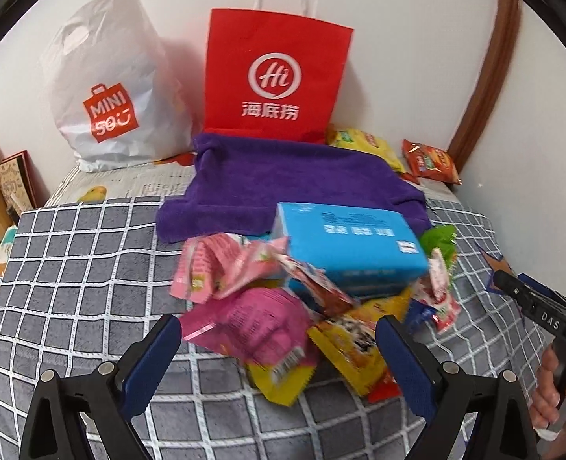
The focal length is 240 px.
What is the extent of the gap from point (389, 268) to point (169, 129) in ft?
1.26

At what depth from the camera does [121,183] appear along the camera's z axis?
1.056ft

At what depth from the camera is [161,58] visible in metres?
0.27

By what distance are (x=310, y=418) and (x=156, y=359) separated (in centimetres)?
13.6

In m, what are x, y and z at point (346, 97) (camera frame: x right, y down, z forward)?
(0.145, -0.305, 0.481)

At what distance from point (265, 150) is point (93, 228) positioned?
0.31 meters

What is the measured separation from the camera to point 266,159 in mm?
416

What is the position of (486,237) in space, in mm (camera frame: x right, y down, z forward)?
(458, 5, 402)

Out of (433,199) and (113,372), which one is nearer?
(113,372)

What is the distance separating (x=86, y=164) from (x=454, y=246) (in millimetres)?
611

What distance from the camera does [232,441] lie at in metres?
0.12

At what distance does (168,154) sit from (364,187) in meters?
0.35

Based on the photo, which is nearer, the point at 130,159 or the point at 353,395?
the point at 353,395

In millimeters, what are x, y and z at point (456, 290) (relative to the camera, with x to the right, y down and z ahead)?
(249, 81, 273)

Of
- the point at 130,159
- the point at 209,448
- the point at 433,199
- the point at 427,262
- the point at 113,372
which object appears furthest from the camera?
the point at 433,199

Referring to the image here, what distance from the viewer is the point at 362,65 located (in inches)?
16.68

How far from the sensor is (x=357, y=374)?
15.1 cm

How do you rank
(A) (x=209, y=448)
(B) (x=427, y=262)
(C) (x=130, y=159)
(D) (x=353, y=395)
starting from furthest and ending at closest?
1. (C) (x=130, y=159)
2. (B) (x=427, y=262)
3. (D) (x=353, y=395)
4. (A) (x=209, y=448)

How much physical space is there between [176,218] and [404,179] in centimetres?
47.5

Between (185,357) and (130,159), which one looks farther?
(130,159)

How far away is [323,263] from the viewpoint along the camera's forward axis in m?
0.20

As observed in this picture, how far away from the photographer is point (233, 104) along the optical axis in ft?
1.21

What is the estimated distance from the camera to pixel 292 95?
369mm
